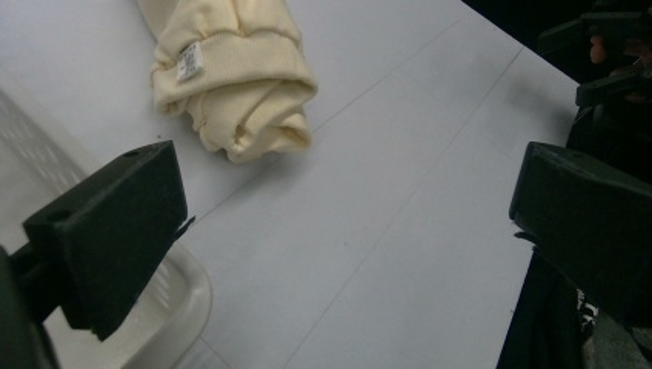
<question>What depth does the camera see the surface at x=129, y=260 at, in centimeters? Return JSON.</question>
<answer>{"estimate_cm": 6.6}</answer>
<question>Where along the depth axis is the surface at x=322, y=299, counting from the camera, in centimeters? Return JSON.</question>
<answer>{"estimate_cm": 20.1}</answer>
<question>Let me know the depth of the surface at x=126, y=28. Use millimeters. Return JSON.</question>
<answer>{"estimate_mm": 261}</answer>
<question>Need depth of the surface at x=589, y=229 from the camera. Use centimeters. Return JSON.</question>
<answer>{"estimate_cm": 6.6}</answer>
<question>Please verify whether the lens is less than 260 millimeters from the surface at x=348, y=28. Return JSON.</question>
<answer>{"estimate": false}</answer>
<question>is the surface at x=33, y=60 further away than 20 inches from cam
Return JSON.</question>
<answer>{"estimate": false}</answer>
